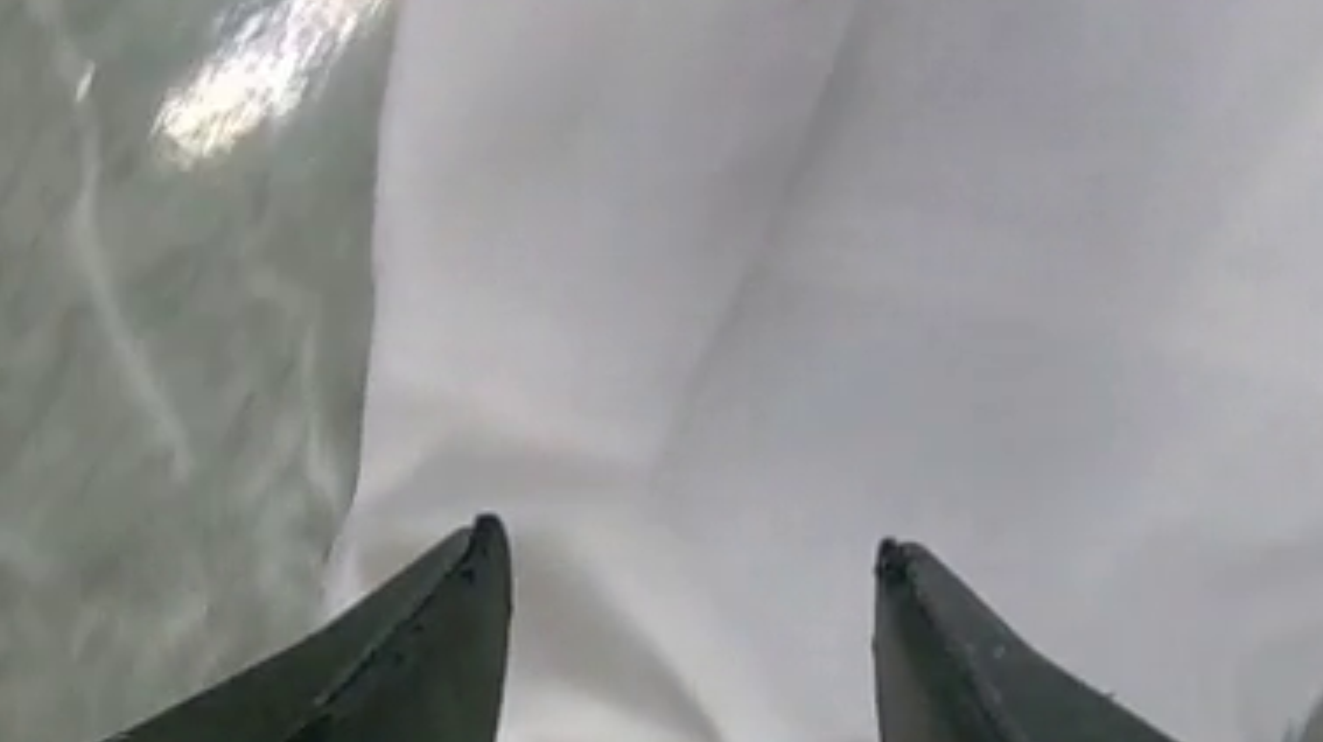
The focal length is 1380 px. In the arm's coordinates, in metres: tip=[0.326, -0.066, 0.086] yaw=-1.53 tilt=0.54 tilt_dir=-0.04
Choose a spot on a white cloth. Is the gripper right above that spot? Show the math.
White cloth: at (1072, 71)
Spot straight below the gripper: (689, 348)
Error right in the picture ≈ 0.059 m
Error up in the picture ≈ 0.045 m
Picture right, in the arm's axes = (cos(yaw), sin(yaw)) = (cos(-1.53), sin(-1.53)) = (0.041, -0.999)
Picture up, in the arm's axes = (-sin(yaw), cos(yaw)) = (0.999, 0.041)
Move = error right × picture right + error up × picture up = 0.059 × (0.041, -0.999) + 0.045 × (0.999, 0.041) = (0.047, -0.057) m
Goal = tip + move = (0.326, -0.066) + (0.047, -0.057) = (0.373, -0.123) m
Length of the move = √(0.047² + (-0.057)²) = 0.074 m
Lined up (within 0.02 m)? 0.074 ≥ 0.02, so no
